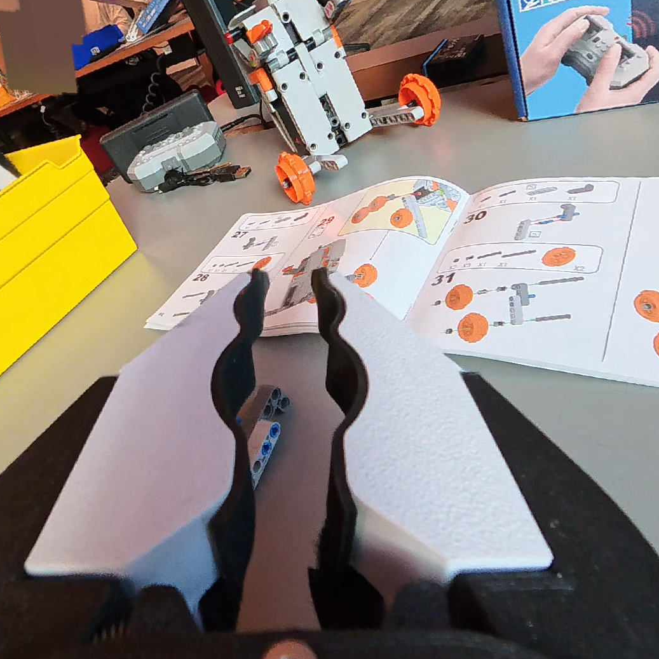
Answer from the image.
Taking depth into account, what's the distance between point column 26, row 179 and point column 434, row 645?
39.8 cm.
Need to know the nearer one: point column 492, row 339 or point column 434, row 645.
Point column 434, row 645.
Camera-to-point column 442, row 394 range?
9.2 cm.
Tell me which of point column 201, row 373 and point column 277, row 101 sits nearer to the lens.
Point column 201, row 373.
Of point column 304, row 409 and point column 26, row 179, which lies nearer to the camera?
Point column 304, row 409.
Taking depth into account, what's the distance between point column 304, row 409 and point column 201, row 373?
13.7 cm.
